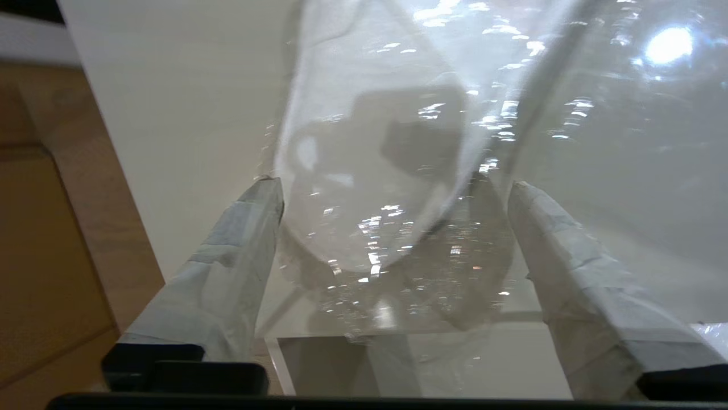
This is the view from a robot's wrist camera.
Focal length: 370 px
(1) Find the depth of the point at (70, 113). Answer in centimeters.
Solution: 125.2 centimeters
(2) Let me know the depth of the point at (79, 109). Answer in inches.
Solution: 48.7 inches
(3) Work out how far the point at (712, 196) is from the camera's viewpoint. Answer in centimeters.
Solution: 15.7 centimeters
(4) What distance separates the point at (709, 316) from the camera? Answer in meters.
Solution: 0.166 meters
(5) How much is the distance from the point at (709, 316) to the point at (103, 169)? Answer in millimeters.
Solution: 1511 millimeters
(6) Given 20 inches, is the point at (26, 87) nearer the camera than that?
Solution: no
